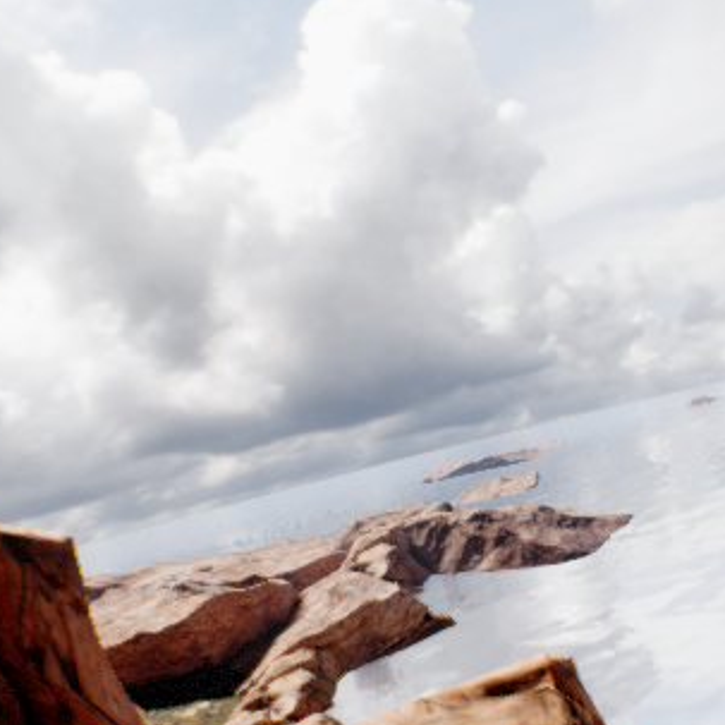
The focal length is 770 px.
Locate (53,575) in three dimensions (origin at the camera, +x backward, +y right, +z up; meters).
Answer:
(-8.44, -3.14, -2.32)

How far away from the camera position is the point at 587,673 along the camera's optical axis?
67142mm

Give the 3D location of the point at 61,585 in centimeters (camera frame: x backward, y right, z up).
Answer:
(-851, -310, -244)

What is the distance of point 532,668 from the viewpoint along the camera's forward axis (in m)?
22.8

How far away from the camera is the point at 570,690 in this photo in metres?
23.1

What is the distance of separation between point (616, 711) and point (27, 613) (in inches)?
2427

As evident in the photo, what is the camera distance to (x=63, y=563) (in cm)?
896

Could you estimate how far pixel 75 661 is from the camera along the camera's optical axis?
7813mm

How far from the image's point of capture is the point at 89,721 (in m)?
6.28

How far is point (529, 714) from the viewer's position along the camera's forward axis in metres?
20.4

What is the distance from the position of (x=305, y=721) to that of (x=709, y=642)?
40.1 m

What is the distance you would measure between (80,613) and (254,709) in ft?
249

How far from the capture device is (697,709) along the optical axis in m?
53.6

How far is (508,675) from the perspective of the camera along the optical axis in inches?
891

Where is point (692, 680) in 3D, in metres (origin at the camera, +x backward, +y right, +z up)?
(-58.68, 28.38, -27.47)
